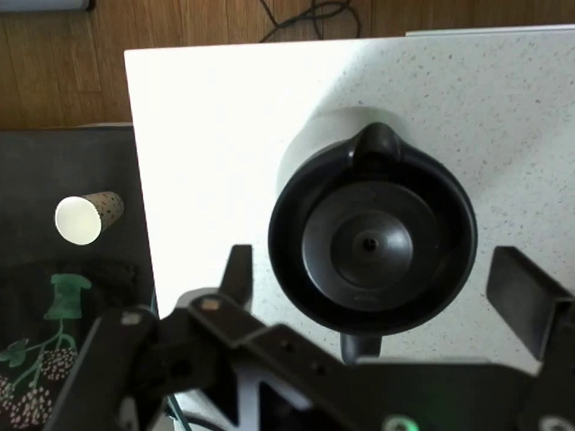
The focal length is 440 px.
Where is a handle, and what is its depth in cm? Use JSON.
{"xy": [360, 346], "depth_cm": 31.0}
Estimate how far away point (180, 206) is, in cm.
47.0
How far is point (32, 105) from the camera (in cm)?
142.9
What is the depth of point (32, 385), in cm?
75.5
